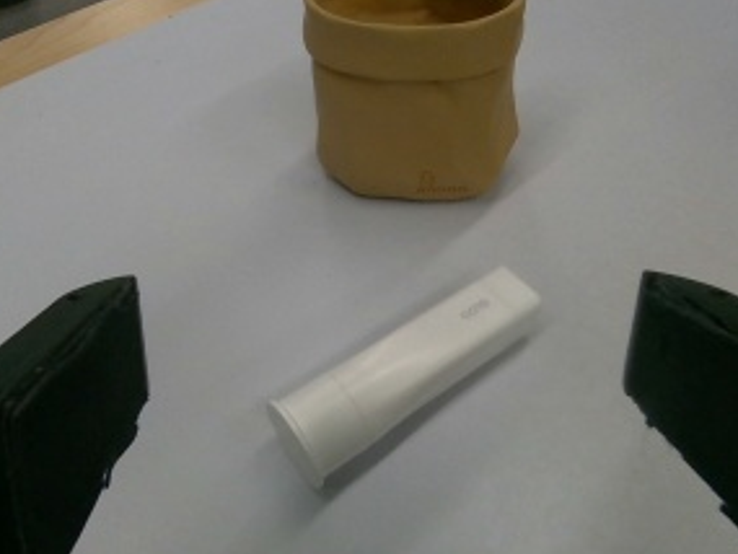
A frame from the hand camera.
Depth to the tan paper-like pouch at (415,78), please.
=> The z-distance from the camera to the tan paper-like pouch at (415,78) is 7 inches.
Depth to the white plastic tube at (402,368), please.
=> The z-distance from the camera to the white plastic tube at (402,368) is 6 inches.
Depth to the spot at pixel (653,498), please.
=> The z-distance from the camera to the spot at pixel (653,498) is 6 inches.
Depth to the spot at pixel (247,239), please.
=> The z-distance from the camera to the spot at pixel (247,239) is 9 inches.
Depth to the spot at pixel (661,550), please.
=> The z-distance from the camera to the spot at pixel (661,550) is 6 inches.
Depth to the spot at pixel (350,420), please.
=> The z-distance from the camera to the spot at pixel (350,420) is 6 inches.
